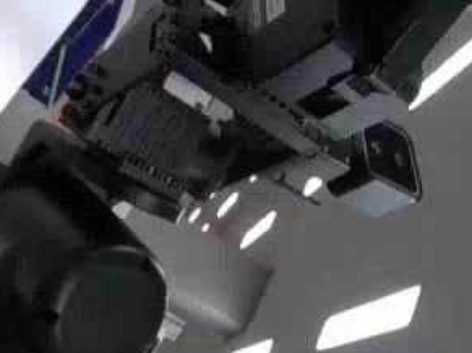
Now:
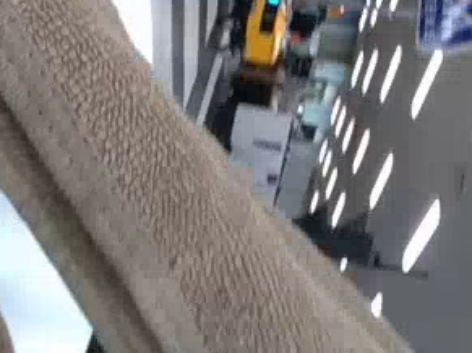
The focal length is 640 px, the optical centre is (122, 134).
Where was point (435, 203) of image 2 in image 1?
hidden
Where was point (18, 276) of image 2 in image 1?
out of view
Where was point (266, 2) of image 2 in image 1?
out of view
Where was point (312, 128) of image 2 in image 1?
hidden
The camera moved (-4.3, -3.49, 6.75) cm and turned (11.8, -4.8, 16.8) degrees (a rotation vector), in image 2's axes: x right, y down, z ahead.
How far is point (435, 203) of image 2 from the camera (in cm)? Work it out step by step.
Match in image 1: hidden, so can't triangulate
Depth by eye ≈ 635.3 cm
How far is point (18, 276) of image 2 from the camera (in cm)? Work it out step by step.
Match in image 1: out of view, so can't triangulate
Depth by eye ≈ 51.4 cm
